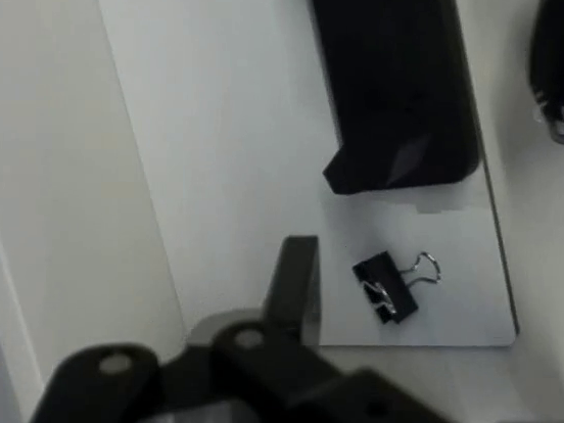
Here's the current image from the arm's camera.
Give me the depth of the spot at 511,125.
~31.6 centimeters.
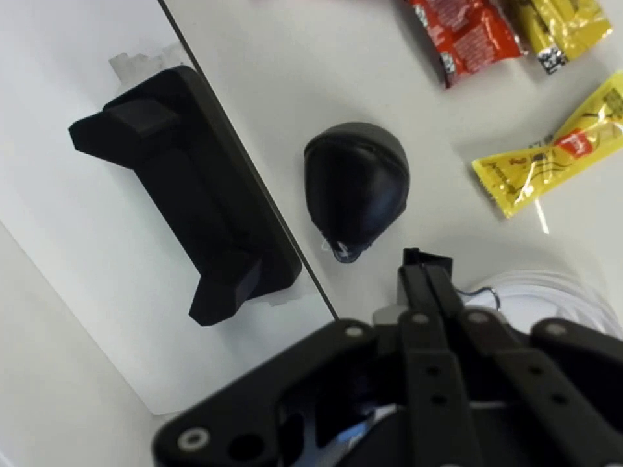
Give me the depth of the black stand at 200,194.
~27.0 centimeters.
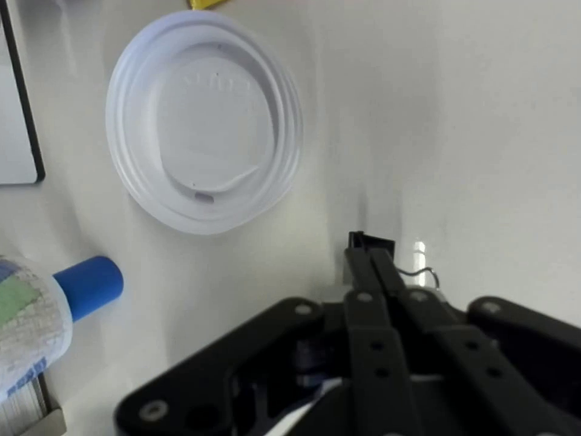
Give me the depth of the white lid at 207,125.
~20.9 centimeters.
